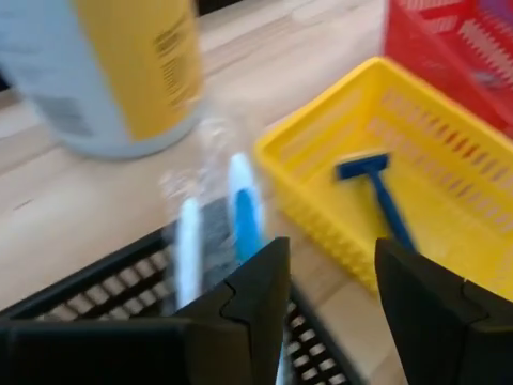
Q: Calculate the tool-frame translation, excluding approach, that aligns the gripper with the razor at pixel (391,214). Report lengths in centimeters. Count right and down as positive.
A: 4.3, 2.7
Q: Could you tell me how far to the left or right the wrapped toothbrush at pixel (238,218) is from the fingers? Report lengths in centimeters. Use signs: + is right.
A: -3.8
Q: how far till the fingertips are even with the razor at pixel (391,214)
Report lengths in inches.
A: 3.9
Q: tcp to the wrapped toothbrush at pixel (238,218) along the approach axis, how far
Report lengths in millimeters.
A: 41
